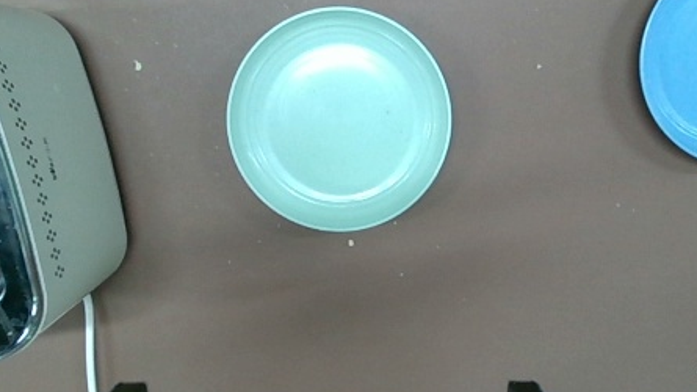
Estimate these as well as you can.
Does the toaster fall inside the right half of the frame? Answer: no
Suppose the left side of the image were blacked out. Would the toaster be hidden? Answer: yes
